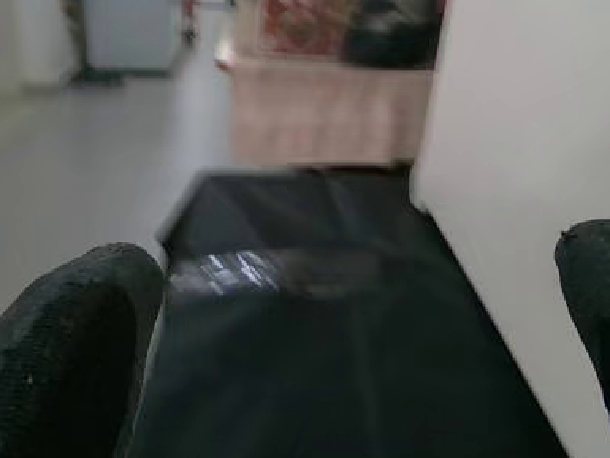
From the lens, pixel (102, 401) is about 3.1 inches away.
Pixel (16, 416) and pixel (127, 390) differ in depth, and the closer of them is pixel (16, 416).
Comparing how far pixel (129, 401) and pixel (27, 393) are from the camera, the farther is pixel (129, 401).
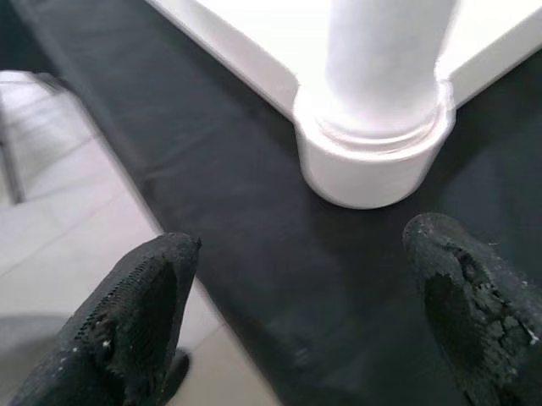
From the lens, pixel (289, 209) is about 7.4 inches away.
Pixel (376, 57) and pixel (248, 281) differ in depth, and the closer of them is pixel (376, 57).
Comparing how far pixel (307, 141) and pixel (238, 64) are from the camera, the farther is pixel (238, 64).
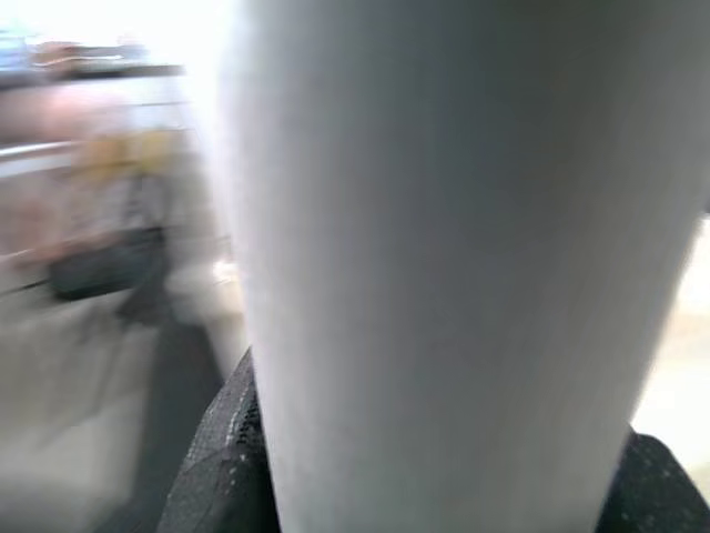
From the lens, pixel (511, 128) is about 1.5 inches away.
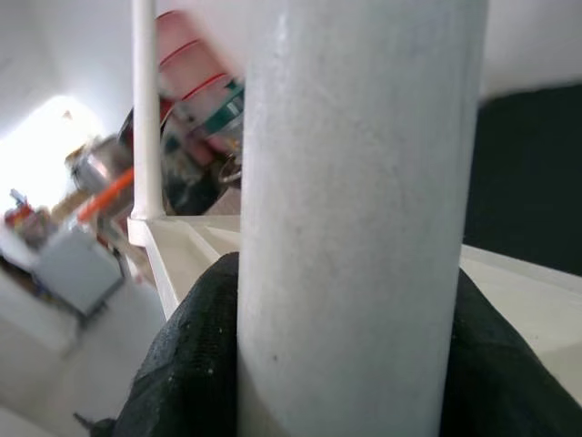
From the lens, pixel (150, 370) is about 2.3 inches away.
